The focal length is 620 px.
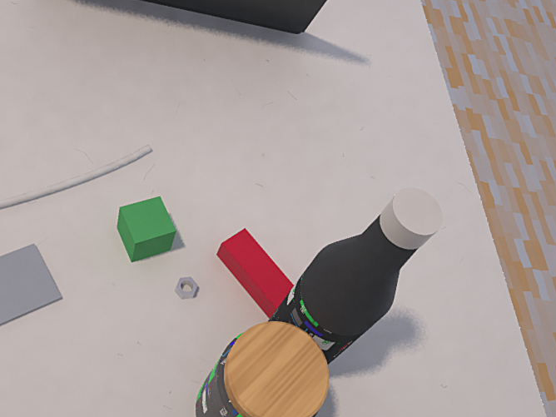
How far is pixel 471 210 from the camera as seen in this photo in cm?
66.5

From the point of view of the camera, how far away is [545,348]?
147.4 cm

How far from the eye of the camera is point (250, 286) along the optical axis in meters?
0.531

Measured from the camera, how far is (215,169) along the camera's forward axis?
1.965 ft

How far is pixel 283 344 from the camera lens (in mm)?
409

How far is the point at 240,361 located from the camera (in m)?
0.395

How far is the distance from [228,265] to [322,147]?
181 millimetres

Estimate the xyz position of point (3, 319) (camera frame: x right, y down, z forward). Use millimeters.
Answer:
(-207, 83, 469)

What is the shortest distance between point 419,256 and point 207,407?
0.277m

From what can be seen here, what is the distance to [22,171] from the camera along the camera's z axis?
0.540 meters

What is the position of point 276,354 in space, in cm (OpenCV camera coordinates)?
(-0.1, 9.5, 40.4)

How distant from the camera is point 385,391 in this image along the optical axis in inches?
20.90

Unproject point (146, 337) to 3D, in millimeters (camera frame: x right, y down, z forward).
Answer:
(-105, 103, 497)

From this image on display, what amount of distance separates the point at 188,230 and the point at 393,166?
24.0 centimetres

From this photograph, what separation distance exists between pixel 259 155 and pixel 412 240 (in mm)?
309

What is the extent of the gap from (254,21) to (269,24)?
18 mm

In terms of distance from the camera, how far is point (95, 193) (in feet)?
1.802
